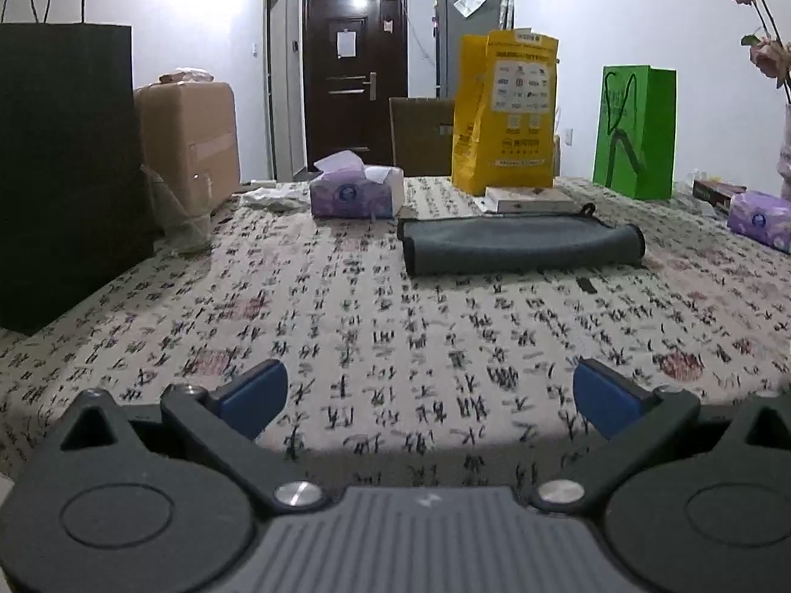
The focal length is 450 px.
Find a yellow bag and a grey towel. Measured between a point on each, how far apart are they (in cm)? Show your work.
Yellow bag: pixel (505, 98), depth: about 75.3 cm
Grey towel: pixel (485, 244), depth: about 49.1 cm
Gap in the image plane: about 27.4 cm
Depth gap = 75.3 - 49.1 = 26.2 cm
Total distance = sqrt(gap in the image plane^2 + depth gap^2) = sqrt(27.4^2 + 26.2^2) = 37.9 cm
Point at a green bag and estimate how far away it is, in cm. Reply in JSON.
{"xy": [638, 98], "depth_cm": 78.1}
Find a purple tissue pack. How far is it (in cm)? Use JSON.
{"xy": [775, 222], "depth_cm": 54.6}
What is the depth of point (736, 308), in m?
0.393
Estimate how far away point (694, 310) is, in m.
0.397
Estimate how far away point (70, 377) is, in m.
0.277
